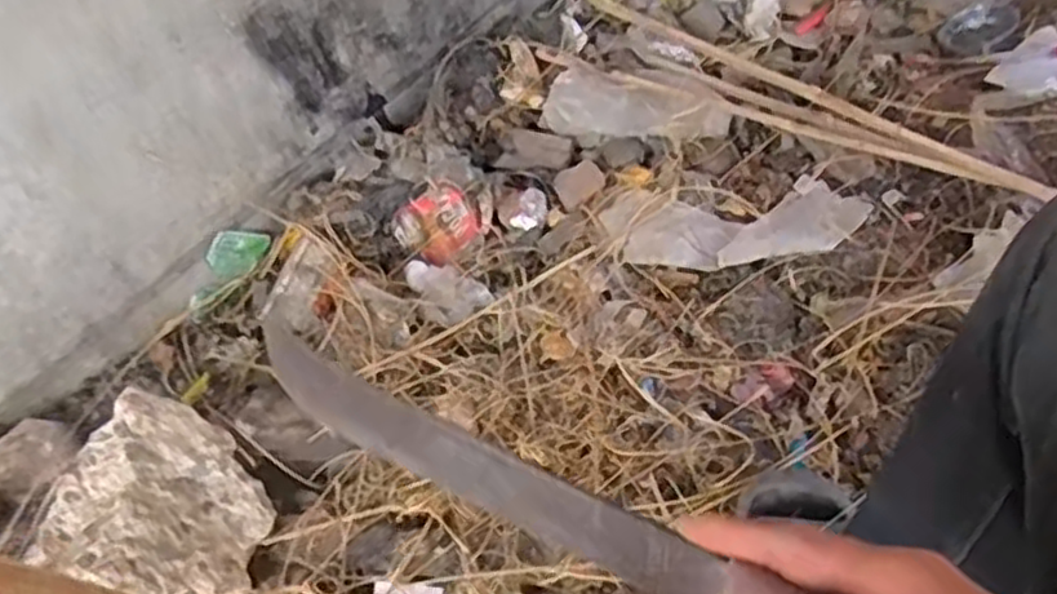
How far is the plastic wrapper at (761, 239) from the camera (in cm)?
103.1
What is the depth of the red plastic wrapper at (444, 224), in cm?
107.8
